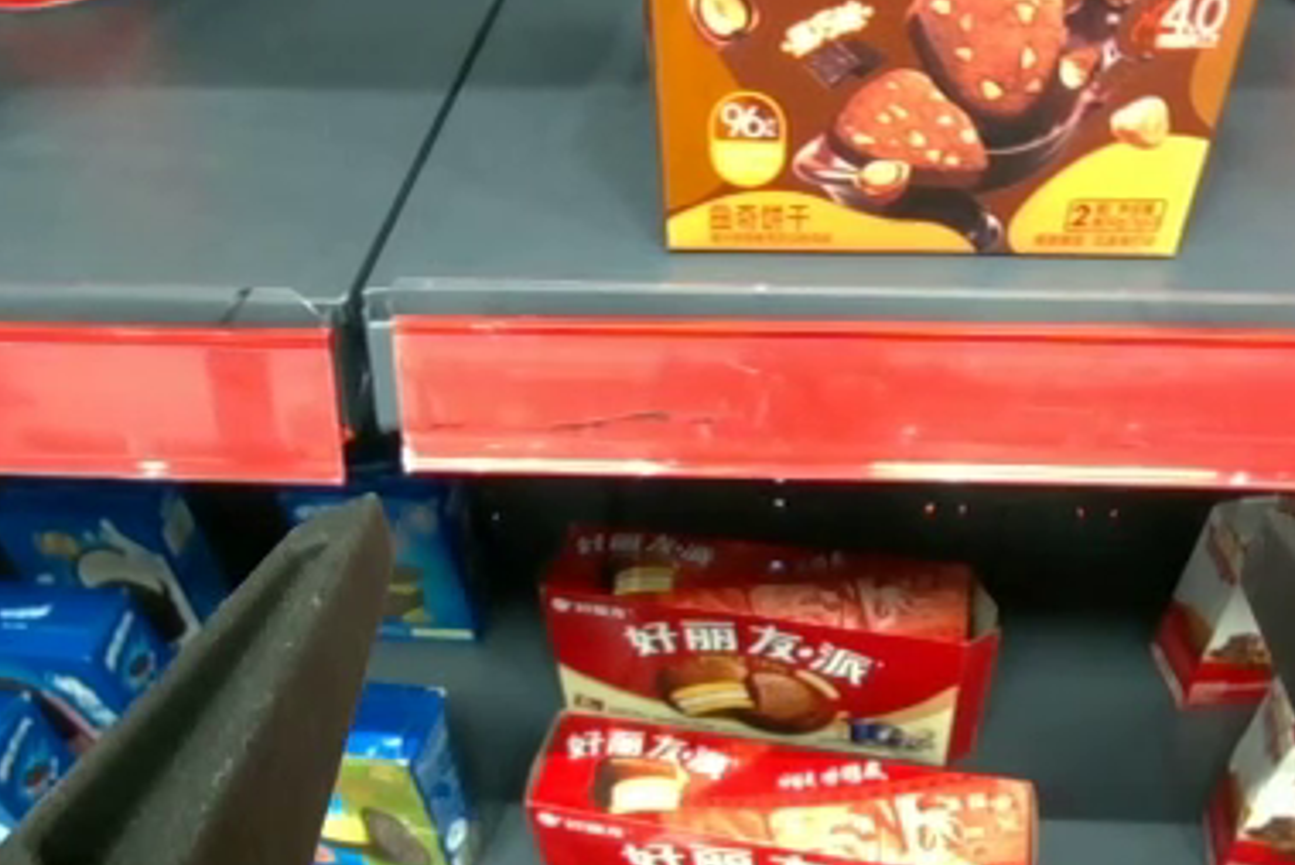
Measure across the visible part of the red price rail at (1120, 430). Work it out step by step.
Actual size ≈ 4.2 cm
Edge pixels: (1119, 486), (1122, 329)
Apparent size = √((1122 - 1119)² + (486 - 329)²) = 157 px
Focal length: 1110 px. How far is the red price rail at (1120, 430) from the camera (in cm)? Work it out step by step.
Depth = focal length × actual size / apparent size = 1110 × 4.2 / 157 = 29.7 cm
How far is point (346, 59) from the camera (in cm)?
37.1
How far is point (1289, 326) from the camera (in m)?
0.273
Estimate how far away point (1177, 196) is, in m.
0.274
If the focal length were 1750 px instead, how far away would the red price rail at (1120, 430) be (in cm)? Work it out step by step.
Depth = focal length × actual size / apparent size = 1750 × 4.2 / 157 = 46.8 cm
